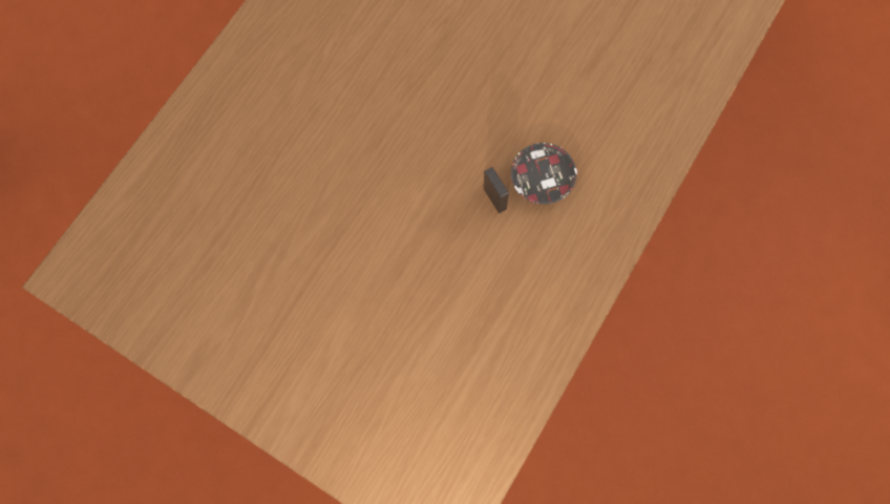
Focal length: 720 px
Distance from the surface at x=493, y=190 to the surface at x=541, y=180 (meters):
0.100
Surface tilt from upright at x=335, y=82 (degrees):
90
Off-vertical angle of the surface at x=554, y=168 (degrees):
90
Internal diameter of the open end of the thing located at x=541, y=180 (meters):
0.095
